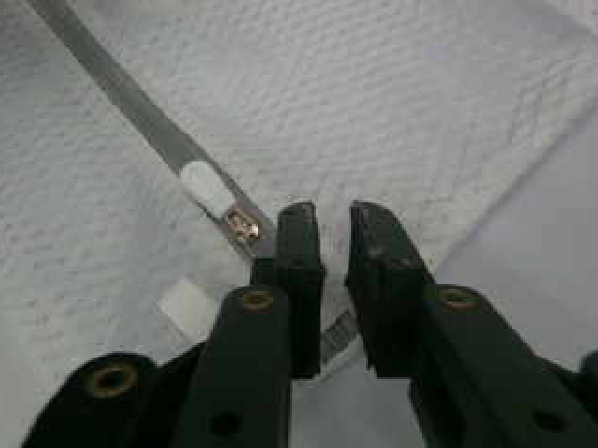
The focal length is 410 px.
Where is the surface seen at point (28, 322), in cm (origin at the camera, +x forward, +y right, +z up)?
(11.6, -7.6, -2.8)

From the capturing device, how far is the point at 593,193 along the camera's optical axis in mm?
117

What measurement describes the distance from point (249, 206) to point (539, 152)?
0.091m

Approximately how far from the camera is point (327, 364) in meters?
0.101

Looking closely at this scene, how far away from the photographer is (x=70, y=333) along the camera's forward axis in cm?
11.1

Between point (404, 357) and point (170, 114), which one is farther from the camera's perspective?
point (170, 114)

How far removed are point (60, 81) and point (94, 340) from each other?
0.122 meters

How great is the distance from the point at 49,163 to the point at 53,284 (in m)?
0.056

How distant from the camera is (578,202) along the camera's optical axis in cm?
11.7

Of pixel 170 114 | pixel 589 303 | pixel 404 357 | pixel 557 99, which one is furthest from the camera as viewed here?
pixel 170 114

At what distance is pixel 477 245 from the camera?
0.387 ft

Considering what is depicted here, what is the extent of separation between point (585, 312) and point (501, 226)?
0.102 feet

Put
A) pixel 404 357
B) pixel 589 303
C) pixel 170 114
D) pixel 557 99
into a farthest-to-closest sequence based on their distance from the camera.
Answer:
1. pixel 170 114
2. pixel 557 99
3. pixel 589 303
4. pixel 404 357

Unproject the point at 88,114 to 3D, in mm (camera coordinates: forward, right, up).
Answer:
(164, -84, 44)

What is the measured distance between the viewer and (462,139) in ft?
0.431

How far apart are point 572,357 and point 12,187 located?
187 mm

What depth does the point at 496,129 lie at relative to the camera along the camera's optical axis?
0.130 metres

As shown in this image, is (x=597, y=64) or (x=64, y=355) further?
(x=597, y=64)

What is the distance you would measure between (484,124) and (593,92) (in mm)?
36

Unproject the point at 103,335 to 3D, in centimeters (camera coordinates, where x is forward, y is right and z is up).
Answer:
(11.0, -5.2, -3.0)

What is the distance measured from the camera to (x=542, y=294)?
4.31 inches

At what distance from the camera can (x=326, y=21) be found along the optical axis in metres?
0.164

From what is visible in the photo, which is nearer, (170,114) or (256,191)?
(256,191)
